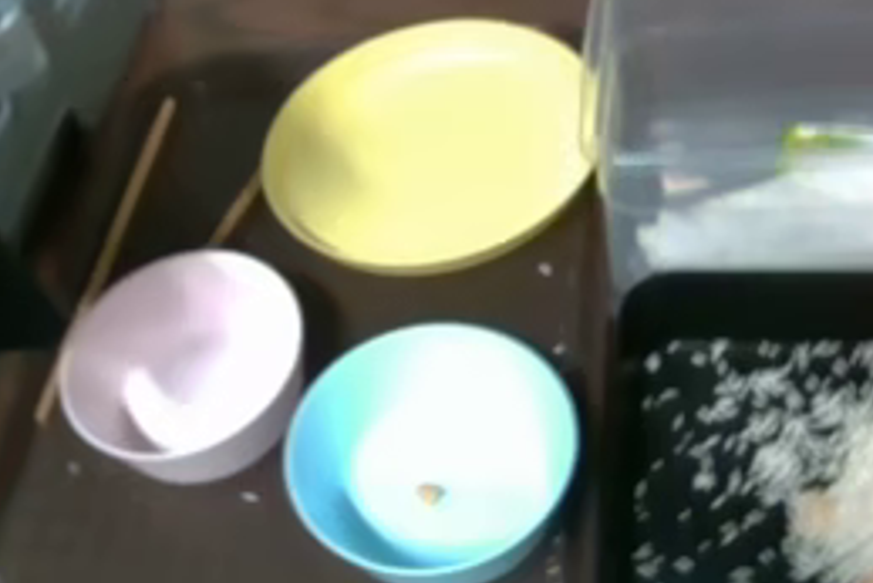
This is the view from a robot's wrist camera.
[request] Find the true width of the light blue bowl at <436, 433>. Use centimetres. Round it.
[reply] About 11 cm, judging by the image.
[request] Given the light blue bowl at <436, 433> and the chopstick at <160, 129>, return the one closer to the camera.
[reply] The light blue bowl sits closer.
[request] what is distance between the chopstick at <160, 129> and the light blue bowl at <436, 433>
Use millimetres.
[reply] Approximately 302 mm.
